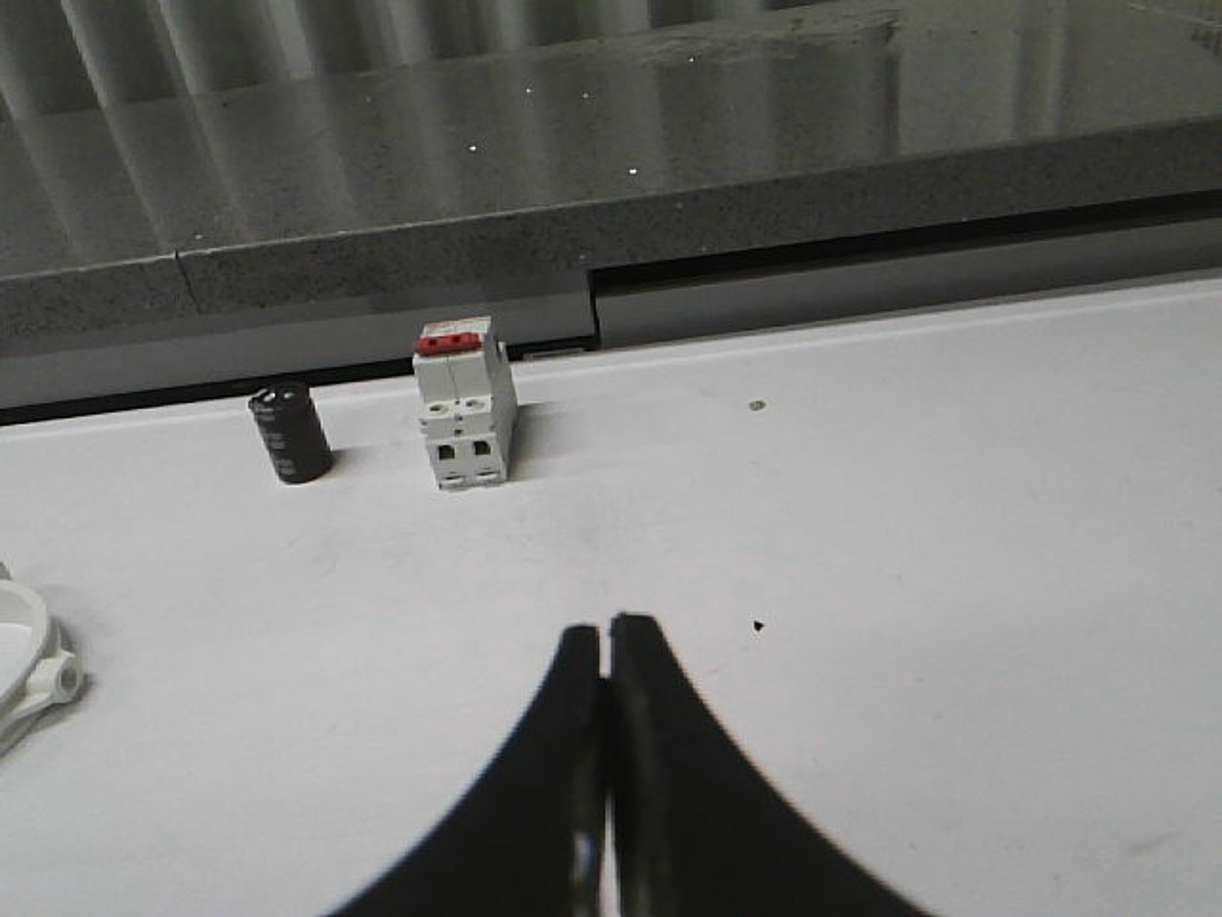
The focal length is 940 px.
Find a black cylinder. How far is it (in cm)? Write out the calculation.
Position in the image: (281, 409)
Opposite edges: (273, 384), (310, 479)
Size in pixels = √((310 − 273)² + (479 − 384)²) = 102 px
Actual size ≈ 5.2 cm
Depth = focal length × actual size ÷ size in pixels = 940 × 5.2 ÷ 102 = 47.9 cm
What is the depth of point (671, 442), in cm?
47.5
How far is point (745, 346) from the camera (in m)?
0.550
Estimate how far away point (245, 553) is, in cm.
44.3
